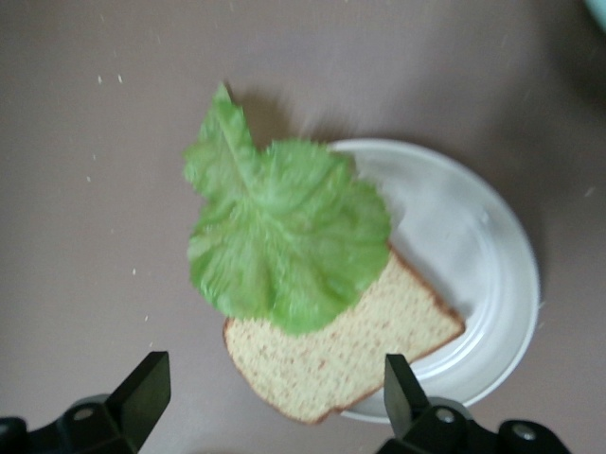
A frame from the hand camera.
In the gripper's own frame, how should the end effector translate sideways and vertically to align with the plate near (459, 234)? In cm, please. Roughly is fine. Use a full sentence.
In the gripper's frame, pointing the fingers straight at the plate near (459, 234) calls for a shift of 11 cm right and 5 cm up.
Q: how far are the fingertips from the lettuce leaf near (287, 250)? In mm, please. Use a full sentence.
The distance separating the lettuce leaf near (287, 250) from the fingertips is 81 mm.
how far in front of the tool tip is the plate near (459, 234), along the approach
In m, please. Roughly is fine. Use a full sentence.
Ignoring sideways offset, the plate near (459, 234) is ahead of the fingertips along the gripper's pointing direction by 0.07 m.
